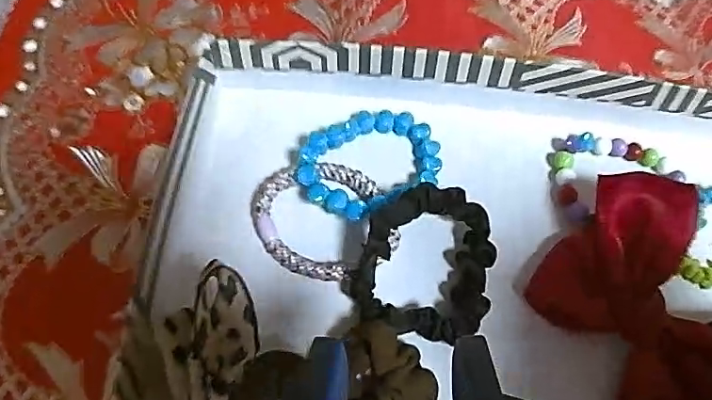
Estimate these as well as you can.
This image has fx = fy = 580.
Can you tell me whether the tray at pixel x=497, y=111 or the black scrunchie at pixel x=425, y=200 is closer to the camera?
The black scrunchie.
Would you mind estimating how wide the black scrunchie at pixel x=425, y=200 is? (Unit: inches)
2.1 inches.
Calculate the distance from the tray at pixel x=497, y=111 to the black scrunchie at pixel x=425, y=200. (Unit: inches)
2.8 inches.
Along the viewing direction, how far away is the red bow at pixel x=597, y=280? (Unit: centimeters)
23.2 centimeters.
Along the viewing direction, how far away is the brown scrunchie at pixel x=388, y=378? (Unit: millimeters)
210 millimeters.
